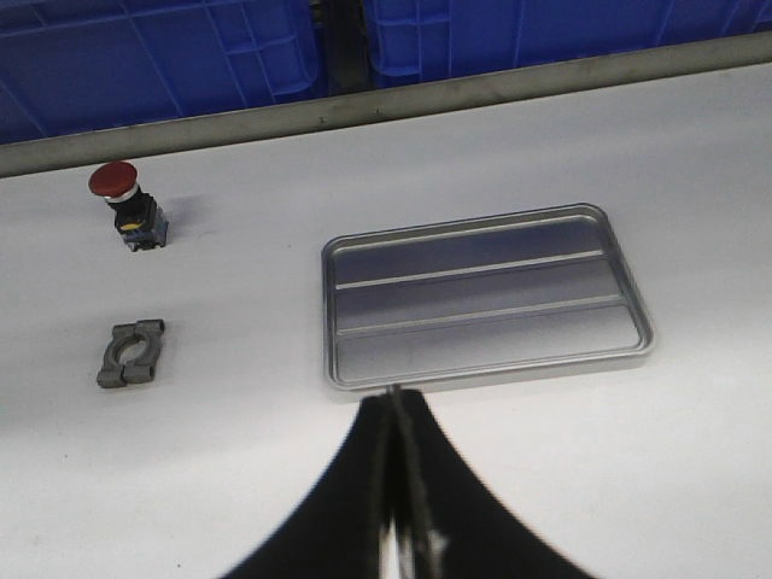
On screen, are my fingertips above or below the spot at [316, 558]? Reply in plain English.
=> The fingertips appear above the spot at [316, 558] in the picture.
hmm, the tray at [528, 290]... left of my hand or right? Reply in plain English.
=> For alignment with the tray at [528, 290], the direction of travel is right.
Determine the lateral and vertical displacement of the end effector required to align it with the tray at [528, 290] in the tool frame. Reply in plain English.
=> The in-plane displacement from the gripper axis to the tray at [528, 290] amounts to 106 millimetres right and 98 millimetres down.
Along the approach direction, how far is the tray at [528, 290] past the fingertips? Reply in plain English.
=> For the fingertips to be even with the tray at [528, 290], the arm must advance 322 millimetres.
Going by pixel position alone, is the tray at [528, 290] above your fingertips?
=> Yes.
